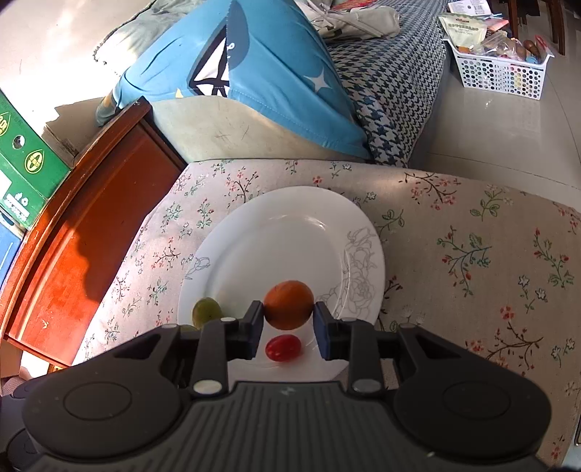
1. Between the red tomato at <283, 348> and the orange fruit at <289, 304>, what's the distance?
2.5 in
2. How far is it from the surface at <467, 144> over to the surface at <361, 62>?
21.5 in
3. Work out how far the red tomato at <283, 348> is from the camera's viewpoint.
7.2 in
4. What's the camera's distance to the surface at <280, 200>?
10.8 in
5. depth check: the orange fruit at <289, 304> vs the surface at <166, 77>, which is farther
The surface at <166, 77>
